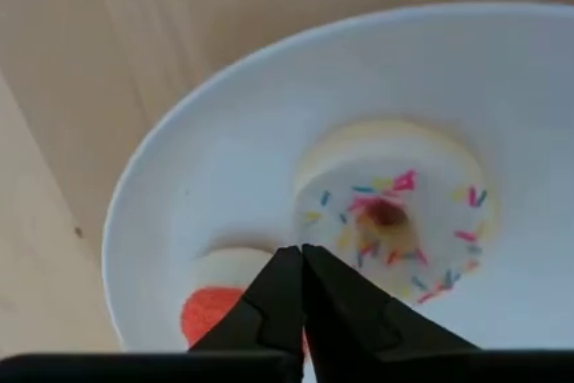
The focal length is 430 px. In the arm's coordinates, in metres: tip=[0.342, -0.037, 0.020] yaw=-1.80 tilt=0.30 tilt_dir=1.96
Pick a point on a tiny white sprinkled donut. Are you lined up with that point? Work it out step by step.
Tiny white sprinkled donut: pixel (399, 209)
Going straight down, the gripper lands at: (306, 214)
Gap right in the image ~ 0.026 m
Gap up in the image ~ 0.005 m
Image right, in the arm's axes = (cos(yaw), sin(yaw)) = (cos(-1.80), sin(-1.80)) = (-0.227, -0.974)
Image up, in the arm's axes = (-sin(yaw), cos(yaw)) = (0.974, -0.227)
Move = gap right * image right + gap up * image up = 0.026 * (-0.227, -0.974) + 0.005 * (0.974, -0.227) = (-0.001, -0.026) m
New position = tip + move = (0.342, -0.037) + (-0.001, -0.026) = (0.341, -0.063) m
Length of the move = sqrt((-0.001)**2 + (-0.026)**2) = 0.026 m
Lined up (within 0.02 m)? 0.026 >= 0.02, so no
